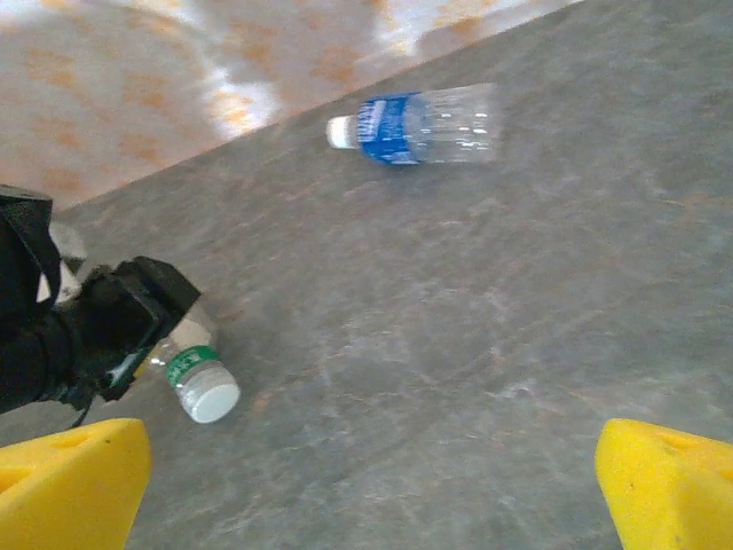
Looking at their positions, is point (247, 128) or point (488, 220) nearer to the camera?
point (488, 220)

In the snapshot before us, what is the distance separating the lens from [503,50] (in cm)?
45.9

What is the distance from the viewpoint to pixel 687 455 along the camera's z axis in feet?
0.241

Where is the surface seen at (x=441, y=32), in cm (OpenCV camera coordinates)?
(7.5, -25.4, 47.3)

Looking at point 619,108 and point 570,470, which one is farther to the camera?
point 619,108

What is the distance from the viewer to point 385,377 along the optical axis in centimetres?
34.3

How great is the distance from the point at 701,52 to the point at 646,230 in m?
0.179

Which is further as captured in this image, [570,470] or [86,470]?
[570,470]

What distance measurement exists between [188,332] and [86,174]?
0.391m

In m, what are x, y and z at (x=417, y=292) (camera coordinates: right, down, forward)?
(0.038, 0.018, 0.367)

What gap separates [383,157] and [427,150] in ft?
0.140

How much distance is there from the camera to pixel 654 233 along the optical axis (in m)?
0.316

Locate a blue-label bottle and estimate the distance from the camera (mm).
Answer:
(419, 124), 383 mm

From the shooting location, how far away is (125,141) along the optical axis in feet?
1.877

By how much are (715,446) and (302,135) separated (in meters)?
0.501

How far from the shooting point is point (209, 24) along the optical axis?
452mm

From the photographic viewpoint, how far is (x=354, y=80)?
0.517 m

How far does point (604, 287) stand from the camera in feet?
1.025
